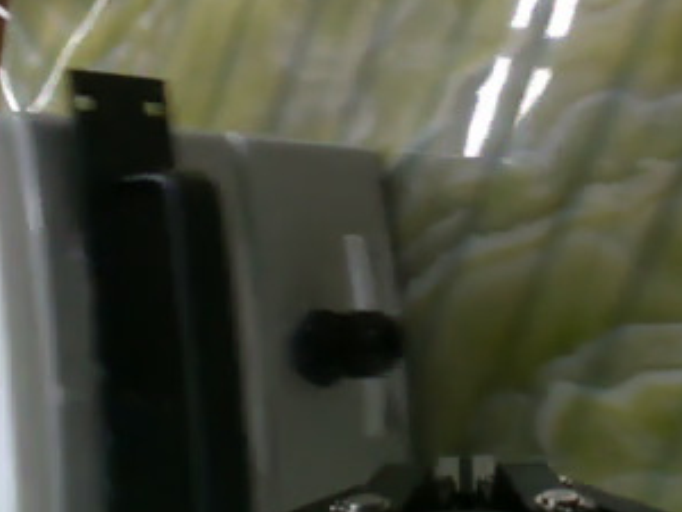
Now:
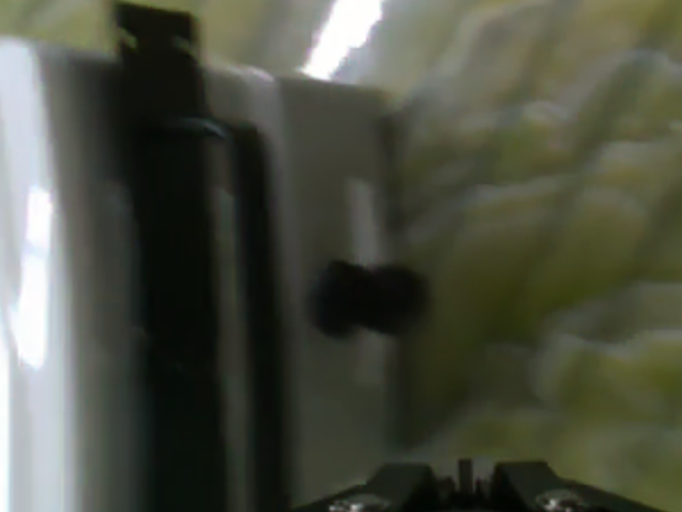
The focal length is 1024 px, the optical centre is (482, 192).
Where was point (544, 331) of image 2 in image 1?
[539, 376]
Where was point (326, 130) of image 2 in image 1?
[308, 190]
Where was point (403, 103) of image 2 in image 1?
[398, 161]
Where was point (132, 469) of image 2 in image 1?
[72, 501]
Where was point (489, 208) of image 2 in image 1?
[481, 257]
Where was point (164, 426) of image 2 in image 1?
[105, 462]
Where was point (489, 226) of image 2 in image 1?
[482, 275]
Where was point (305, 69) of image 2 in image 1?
[314, 137]
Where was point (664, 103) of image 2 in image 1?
[636, 142]
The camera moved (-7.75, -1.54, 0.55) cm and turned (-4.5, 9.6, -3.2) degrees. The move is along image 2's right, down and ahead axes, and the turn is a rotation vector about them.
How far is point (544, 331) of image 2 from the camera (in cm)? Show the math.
In image 1: (539, 376)
Lens distortion: small
Corrected for the turn = (539, 376) rotated by (4.5, -9.6, 3.2) degrees = (359, 293)
Disparity in x = 359 - 544 = -185 px
Pixels from centre = 359 - 482 = -123 px
Depth = (focal length * move right - pixels from centre * move ahead) / disparity = (1024 * (-7.75) - (-123) * 0.55) / (-185) = (-7936 - (-67.65)) / (-185) = -7868.35 / (-185) = 42.5 cm
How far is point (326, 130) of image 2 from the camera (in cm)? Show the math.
In image 1: (308, 190)
Lens distortion: small
Corrected for the turn = (308, 190) rotated by (4.5, -9.6, 3.2) degrees = (126, 92)
Disparity in x = 126 - 326 = -200 px
Pixels from centre = 126 - 482 = -356 px
Depth = (focal length * move right - pixels from centre * move ahead) / disparity = (1024 * (-7.75) - (-356) * 0.55) / (-200) = (-7936 - (-195.8)) / (-200) = -7740.2 / (-200) = 38.7 cm
